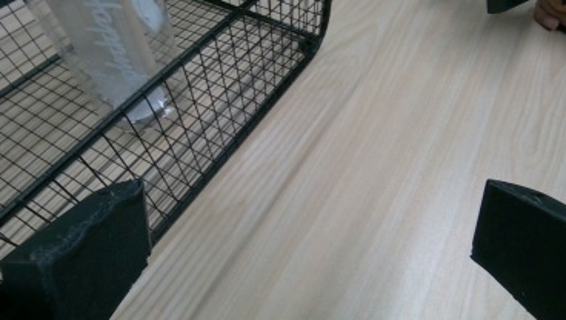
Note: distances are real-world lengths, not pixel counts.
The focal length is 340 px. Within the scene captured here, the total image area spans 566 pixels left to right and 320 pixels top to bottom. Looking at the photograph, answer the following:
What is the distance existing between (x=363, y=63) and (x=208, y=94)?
14.9 cm

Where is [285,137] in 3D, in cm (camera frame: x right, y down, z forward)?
(0.2, -1.8, 27.2)

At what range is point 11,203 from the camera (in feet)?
0.399

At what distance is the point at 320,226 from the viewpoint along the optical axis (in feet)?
0.751

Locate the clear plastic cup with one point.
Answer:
[113,48]

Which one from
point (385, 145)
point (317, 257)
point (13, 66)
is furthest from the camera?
point (13, 66)

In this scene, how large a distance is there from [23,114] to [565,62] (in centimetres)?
49.5

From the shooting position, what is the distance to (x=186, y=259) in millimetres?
217

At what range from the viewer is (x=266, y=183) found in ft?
0.815

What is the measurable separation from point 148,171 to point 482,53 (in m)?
0.324

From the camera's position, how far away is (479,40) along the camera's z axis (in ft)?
1.104

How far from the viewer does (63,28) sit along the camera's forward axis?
182 millimetres

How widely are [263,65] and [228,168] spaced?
115 millimetres

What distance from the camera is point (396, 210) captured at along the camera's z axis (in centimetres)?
23.6

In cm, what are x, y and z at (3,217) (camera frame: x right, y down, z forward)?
(-10.2, 2.1, 11.9)

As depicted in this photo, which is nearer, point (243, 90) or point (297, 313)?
point (297, 313)

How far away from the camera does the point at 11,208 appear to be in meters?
0.121

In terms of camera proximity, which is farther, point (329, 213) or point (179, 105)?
point (179, 105)
